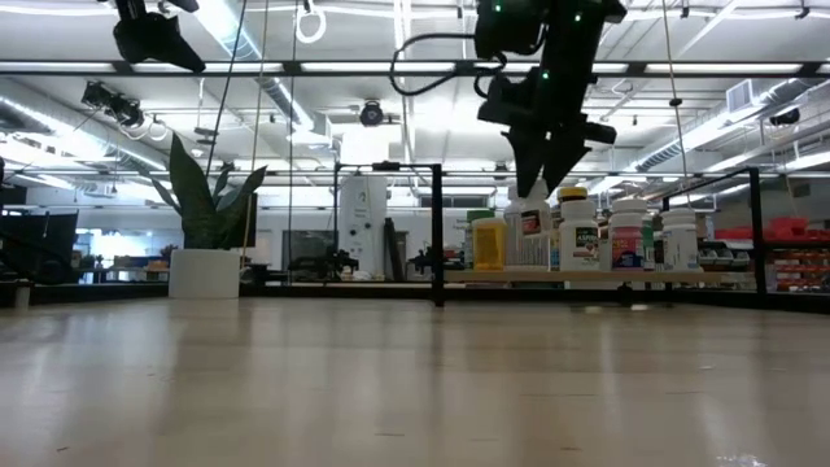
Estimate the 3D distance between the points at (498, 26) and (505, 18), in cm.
1.0
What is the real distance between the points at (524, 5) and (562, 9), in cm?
3.9
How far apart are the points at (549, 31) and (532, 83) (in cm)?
5.5
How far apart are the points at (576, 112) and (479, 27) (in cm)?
14.0
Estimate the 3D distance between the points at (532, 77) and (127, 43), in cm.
42.2
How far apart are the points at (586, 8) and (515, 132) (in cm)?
13.8
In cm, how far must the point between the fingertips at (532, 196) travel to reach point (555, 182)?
3.1
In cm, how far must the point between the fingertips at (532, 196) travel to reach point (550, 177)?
3.2
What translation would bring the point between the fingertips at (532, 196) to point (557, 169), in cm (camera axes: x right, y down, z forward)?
2.8, -3.2, -0.7
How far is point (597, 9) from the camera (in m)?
0.43
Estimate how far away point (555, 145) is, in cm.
50.9
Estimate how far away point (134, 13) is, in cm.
42.2
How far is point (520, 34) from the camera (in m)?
0.45
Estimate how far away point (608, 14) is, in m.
0.44
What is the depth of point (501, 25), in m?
0.45
